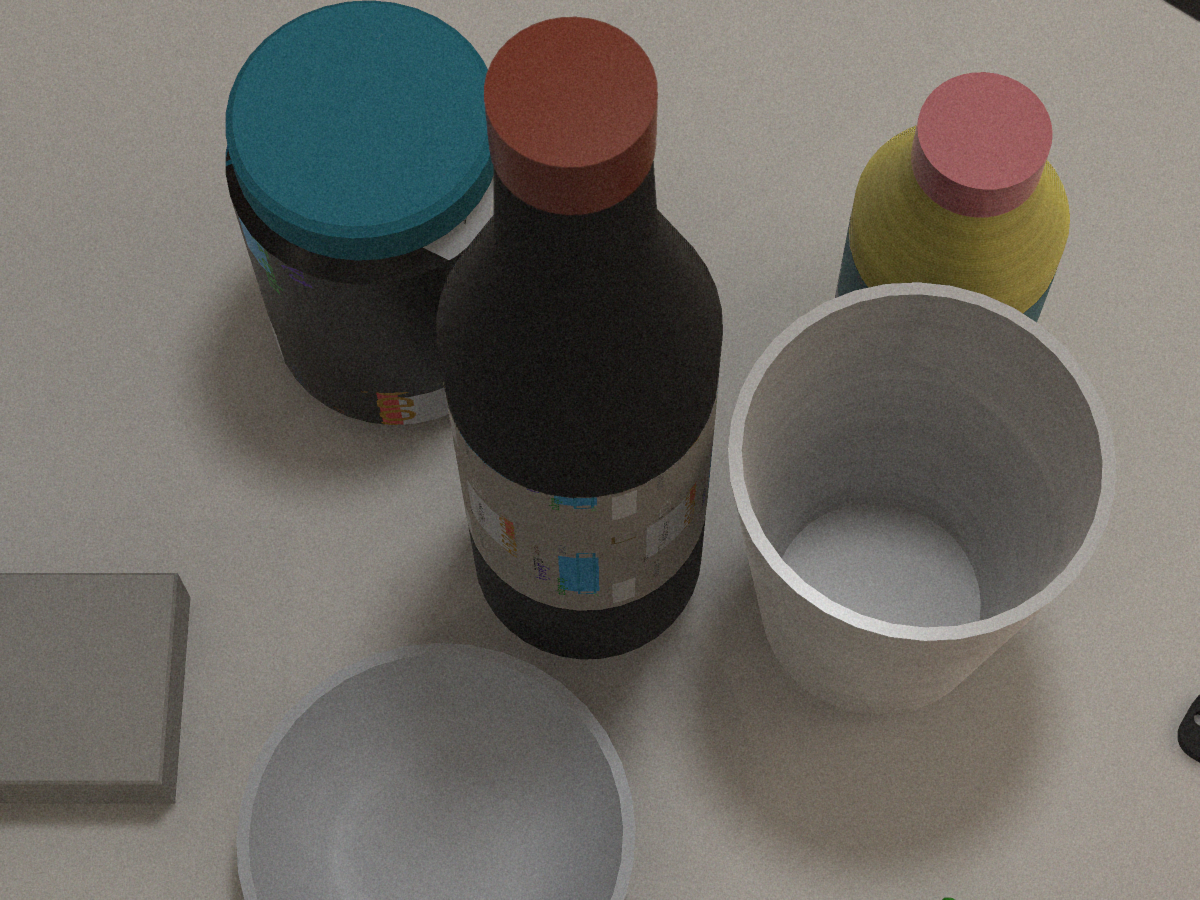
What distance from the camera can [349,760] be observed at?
1.930 ft

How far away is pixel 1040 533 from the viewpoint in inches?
21.93

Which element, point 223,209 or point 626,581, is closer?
point 626,581

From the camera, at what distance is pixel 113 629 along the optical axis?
1.927 ft

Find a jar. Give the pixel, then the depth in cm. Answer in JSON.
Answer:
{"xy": [360, 196], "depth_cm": 53.3}

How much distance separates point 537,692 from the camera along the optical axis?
0.582 metres

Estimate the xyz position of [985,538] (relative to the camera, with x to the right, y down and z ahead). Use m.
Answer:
(0.098, 0.023, 0.596)

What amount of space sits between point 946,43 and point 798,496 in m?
0.160

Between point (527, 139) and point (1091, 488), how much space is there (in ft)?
0.597

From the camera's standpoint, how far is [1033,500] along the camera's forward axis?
0.561 metres

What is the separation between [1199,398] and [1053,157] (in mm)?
82

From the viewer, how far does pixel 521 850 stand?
582mm

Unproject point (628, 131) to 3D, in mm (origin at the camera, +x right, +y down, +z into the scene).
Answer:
(5, -54, 399)

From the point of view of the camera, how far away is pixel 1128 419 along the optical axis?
0.629 meters

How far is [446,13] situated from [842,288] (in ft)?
0.543

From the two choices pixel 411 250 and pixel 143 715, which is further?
pixel 143 715

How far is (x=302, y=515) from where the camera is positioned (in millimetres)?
621
